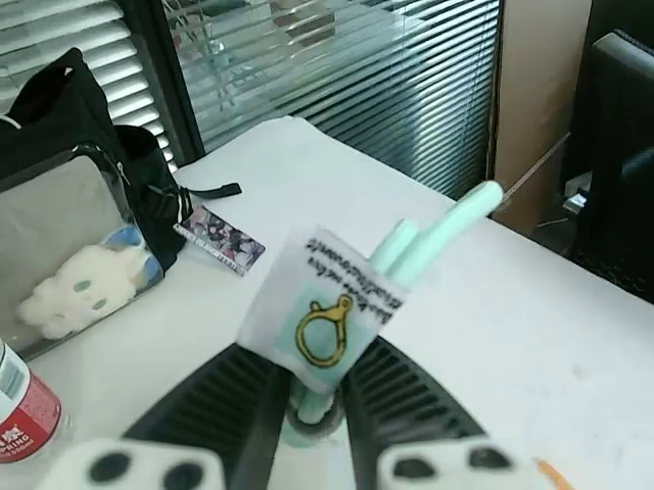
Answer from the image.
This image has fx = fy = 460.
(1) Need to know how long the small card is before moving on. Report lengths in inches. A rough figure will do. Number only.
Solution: 4
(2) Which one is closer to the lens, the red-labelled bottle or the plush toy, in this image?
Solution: red-labelled bottle
